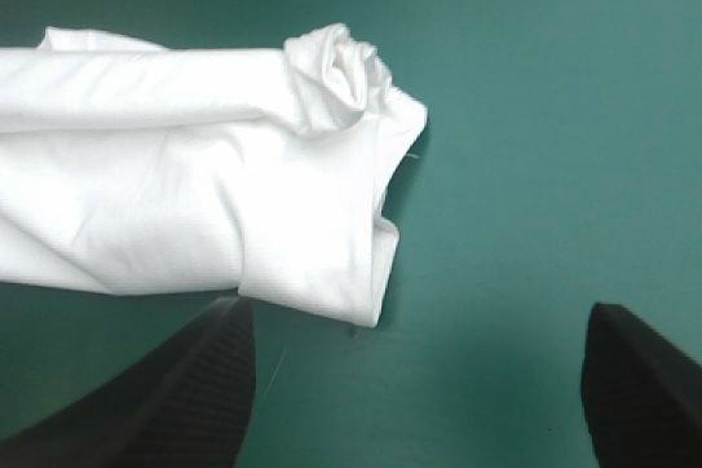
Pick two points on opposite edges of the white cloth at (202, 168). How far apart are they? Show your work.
Physical size: about 11.8 cm
Opposite edges: (187, 290), (217, 50)
Size in the image = sqrt((217 - 187)^2 + (290 - 50)^2) = 242 px
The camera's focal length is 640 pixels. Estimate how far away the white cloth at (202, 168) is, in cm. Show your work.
Depth = focal length * physical size / size in the image = 640 * 11.8 / 242 = 31.2 cm
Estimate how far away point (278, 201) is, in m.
0.307
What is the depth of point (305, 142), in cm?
30.7
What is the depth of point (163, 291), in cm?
31.4
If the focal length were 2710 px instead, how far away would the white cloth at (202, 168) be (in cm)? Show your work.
Depth = focal length * physical size / size in the image = 2710 * 11.8 / 242 = 132.1 cm
